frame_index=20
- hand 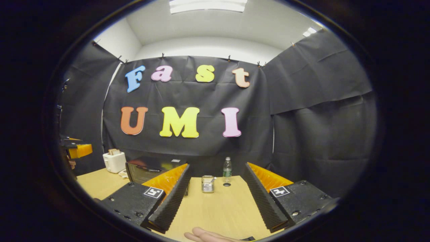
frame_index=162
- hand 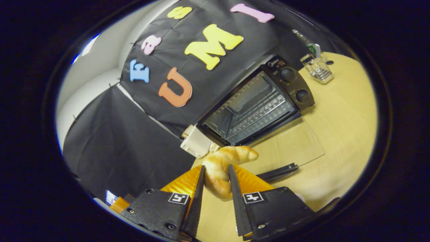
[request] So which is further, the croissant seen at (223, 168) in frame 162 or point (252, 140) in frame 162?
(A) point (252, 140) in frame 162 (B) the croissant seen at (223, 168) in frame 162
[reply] A
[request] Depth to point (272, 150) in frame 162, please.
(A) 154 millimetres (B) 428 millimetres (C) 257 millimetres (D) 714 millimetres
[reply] C
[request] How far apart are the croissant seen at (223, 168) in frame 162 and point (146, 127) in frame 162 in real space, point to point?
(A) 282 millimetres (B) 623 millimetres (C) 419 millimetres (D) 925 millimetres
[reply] D
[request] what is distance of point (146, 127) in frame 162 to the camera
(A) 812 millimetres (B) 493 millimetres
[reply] A
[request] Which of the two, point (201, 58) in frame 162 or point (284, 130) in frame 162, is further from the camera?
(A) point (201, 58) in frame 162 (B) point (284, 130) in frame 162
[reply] A
